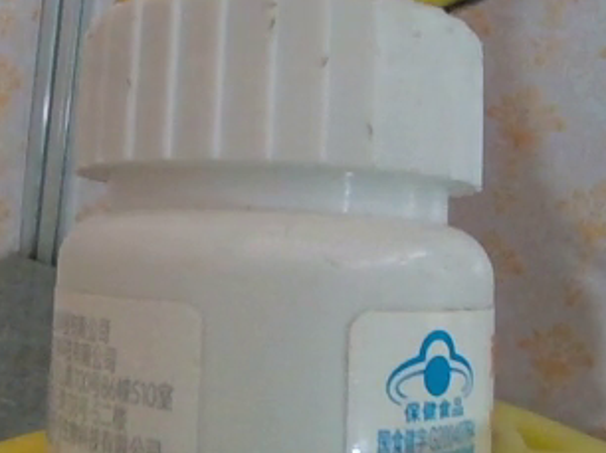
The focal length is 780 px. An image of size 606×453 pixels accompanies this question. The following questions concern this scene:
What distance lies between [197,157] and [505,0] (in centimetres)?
58.6

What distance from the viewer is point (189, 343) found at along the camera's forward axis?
65 mm

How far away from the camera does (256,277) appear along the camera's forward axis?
64 mm

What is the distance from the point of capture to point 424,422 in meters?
0.069

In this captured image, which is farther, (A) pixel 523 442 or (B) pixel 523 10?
(B) pixel 523 10

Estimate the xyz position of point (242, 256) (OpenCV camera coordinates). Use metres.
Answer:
(-0.005, 0.002, 0.064)

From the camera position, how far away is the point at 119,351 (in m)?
0.067

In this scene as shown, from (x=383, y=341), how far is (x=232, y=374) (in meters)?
0.013

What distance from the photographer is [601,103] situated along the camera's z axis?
60.7 centimetres

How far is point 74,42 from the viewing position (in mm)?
686

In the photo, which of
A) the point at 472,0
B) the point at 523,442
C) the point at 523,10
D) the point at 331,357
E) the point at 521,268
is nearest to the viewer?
the point at 331,357

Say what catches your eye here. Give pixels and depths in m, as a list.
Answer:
- white pill bottle (266,364): 0.064 m

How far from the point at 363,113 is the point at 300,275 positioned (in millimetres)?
15

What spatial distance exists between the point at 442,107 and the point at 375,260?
17mm

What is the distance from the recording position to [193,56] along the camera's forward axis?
0.067m

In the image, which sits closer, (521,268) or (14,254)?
(521,268)

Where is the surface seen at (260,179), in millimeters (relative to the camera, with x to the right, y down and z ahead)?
(-4, -4, 68)

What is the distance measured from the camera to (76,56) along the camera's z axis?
69.0cm
